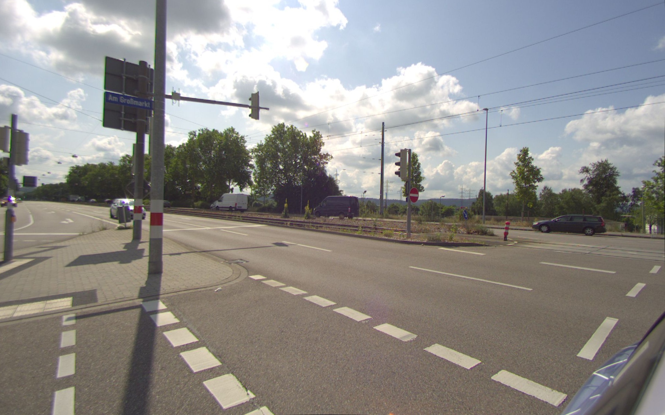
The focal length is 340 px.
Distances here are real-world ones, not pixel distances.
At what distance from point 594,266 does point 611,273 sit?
962 mm

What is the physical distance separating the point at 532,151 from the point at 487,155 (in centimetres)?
422

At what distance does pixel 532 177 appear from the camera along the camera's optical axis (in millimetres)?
34422

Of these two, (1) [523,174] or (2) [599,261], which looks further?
(1) [523,174]

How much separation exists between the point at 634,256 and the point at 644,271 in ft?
9.95

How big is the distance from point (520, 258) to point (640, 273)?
2.37m

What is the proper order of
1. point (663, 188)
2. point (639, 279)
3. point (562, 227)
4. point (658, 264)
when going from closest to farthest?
point (639, 279) < point (658, 264) < point (562, 227) < point (663, 188)

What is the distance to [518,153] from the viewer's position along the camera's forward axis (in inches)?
1421

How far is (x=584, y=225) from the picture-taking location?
25473 millimetres

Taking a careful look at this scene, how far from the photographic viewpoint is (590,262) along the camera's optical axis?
28.5ft

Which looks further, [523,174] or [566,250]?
[523,174]

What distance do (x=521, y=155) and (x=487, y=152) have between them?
318cm

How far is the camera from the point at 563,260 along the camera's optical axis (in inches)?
349

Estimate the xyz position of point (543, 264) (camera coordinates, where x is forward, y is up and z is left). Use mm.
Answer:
(8339, -1410, -5215)

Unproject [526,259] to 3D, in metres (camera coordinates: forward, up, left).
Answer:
(8.95, -1.41, -5.15)

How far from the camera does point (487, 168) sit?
3725 cm

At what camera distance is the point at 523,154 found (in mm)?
36087

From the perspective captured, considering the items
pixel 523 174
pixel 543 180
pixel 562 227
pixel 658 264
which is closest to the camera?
pixel 658 264

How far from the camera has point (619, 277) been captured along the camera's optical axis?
695cm

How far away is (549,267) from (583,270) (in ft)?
2.09

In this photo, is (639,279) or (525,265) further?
(525,265)

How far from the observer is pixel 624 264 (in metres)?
8.57

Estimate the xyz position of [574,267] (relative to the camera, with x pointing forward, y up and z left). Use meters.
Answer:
(7.90, -1.41, -5.66)
